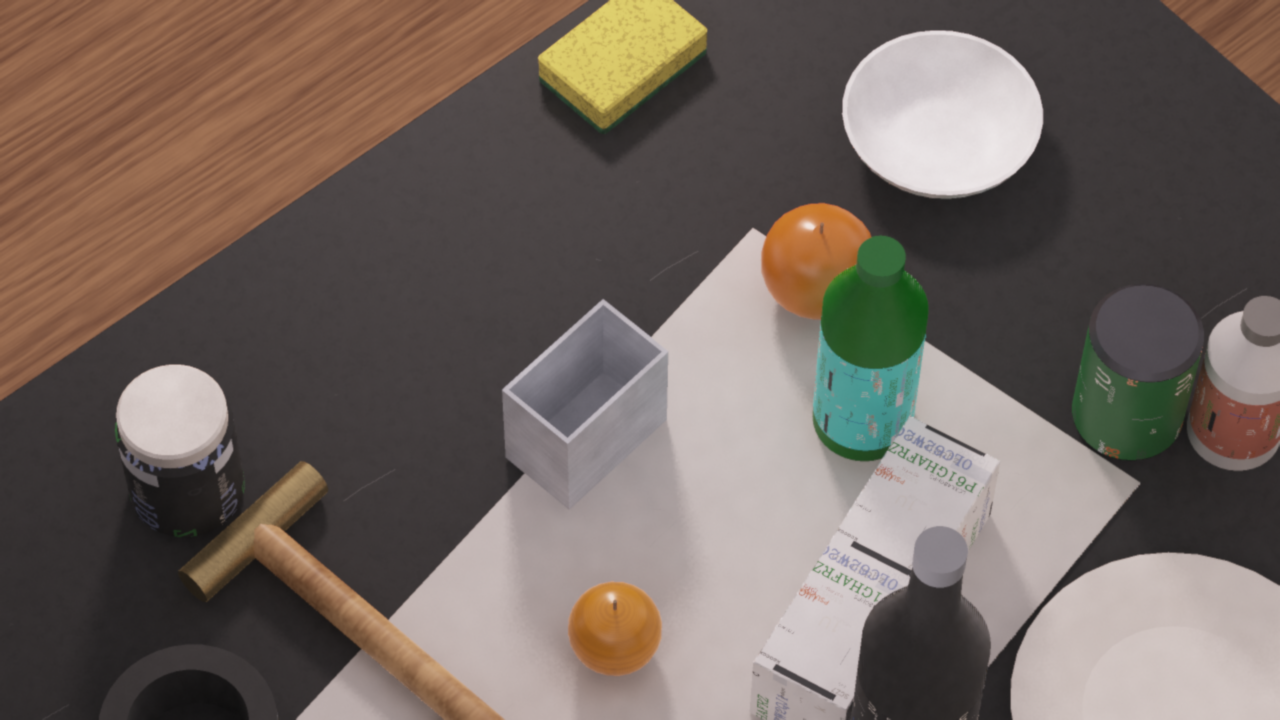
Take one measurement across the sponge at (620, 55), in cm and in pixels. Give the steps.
Actual size: about 10.8 cm
Edge pixels: (564, 101), (681, 8)
Apparent size = sqrt((681 - 564)^2 + (101 - 8)^2) = 149 px
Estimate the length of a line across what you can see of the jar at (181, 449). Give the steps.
Actual size: about 7.3 cm
Edge pixels: (122, 462), (236, 439)
Apparent size = sqrt((236 - 122)^2 + (462 - 439)^2) = 116 px
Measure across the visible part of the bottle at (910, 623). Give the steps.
Actual size: about 7.2 cm
Edge pixels: (866, 618), (989, 634)
Apparent size = sqrt((989 - 866)^2 + (634 - 618)^2) = 124 px
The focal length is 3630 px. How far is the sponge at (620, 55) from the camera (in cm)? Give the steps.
Distance from the camera = focal length * actual size / apparent size = 3630 * 10.8 / 149 = 263.1 cm
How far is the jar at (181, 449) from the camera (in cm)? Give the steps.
Distance from the camera = focal length * actual size / apparent size = 3630 * 7.3 / 116 = 228.4 cm
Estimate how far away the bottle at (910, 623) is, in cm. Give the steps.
Distance from the camera = focal length * actual size / apparent size = 3630 * 7.2 / 124 = 210.8 cm
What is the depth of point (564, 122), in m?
2.542
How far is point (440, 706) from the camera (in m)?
2.283
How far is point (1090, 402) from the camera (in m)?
2.367
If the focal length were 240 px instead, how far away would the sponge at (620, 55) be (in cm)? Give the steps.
Distance from the camera = focal length * actual size / apparent size = 240 * 10.8 / 149 = 17.4 cm
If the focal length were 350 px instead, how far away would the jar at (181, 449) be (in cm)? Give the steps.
Distance from the camera = focal length * actual size / apparent size = 350 * 7.3 / 116 = 22.0 cm
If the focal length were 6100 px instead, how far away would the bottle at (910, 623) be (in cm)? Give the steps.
Distance from the camera = focal length * actual size / apparent size = 6100 * 7.2 / 124 = 354.2 cm
